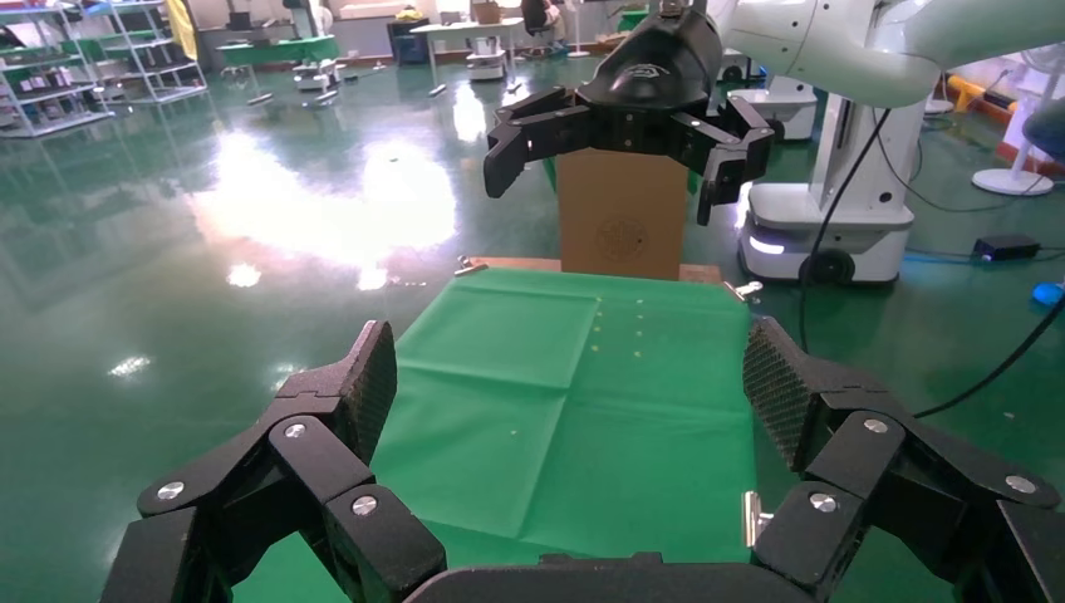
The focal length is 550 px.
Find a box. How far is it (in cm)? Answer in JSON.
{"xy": [623, 189], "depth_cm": 138.1}
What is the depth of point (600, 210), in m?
1.428
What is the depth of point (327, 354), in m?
1.844
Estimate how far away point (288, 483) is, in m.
0.102
